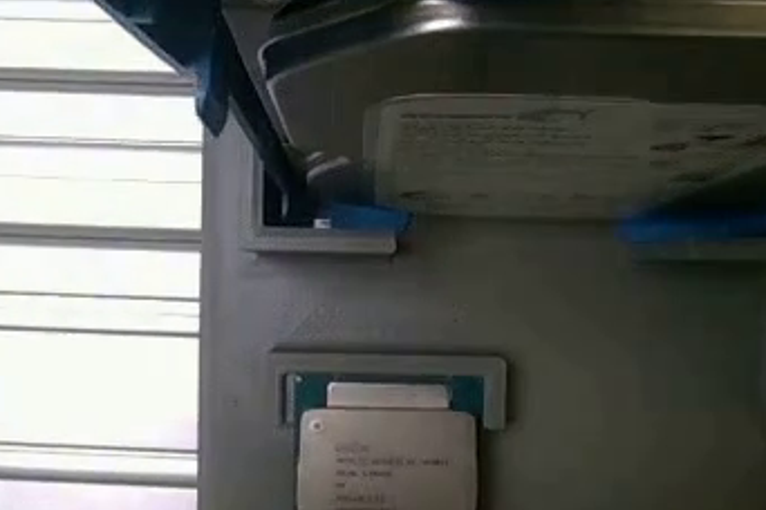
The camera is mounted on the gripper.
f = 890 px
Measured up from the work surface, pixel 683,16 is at 15cm.
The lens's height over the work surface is 22cm.
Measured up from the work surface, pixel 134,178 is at 0cm.
